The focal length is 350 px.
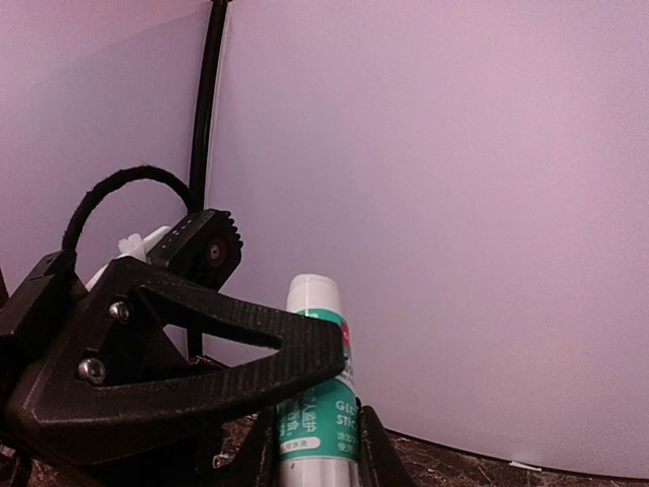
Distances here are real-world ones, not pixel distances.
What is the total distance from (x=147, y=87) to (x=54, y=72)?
224 mm

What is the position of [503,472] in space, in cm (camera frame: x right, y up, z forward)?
(32.0, -38.8, 44.4)

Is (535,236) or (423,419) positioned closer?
(535,236)

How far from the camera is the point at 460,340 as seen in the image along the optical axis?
54.0 centimetres

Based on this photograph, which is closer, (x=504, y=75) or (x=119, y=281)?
(x=119, y=281)

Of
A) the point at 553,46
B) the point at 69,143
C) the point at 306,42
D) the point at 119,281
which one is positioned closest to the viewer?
the point at 119,281

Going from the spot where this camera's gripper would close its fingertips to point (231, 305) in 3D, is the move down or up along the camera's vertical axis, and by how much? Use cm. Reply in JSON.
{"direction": "up", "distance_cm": 3.5}

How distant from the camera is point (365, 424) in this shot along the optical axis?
0.261ft

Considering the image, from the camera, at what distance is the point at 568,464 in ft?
1.416

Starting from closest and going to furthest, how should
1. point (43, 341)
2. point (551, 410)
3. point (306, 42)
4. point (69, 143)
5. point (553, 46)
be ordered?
point (43, 341) < point (553, 46) < point (551, 410) < point (69, 143) < point (306, 42)

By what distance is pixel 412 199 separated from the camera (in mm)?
570

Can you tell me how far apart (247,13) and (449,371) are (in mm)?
895

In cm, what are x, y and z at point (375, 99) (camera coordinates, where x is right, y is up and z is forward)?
(10.9, 26.0, 58.5)

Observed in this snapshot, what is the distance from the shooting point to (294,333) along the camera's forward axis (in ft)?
0.276

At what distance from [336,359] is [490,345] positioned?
0.540 metres

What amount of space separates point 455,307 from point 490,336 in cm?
7.8

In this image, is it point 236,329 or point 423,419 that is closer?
point 236,329

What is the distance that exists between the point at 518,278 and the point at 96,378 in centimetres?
56.5

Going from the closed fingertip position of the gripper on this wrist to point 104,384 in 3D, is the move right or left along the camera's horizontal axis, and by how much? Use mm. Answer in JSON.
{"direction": "left", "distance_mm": 53}

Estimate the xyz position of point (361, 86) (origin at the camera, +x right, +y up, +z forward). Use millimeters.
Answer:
(85, 291, 595)

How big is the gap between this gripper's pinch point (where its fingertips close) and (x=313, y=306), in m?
0.038

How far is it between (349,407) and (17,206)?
65.8 cm

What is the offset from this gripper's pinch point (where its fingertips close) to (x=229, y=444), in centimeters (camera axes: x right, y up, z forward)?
(-14.6, -28.9, 42.0)

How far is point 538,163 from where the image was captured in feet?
1.504

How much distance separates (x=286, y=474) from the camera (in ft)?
0.232

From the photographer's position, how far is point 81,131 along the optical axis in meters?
0.543

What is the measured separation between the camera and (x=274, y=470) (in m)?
0.075
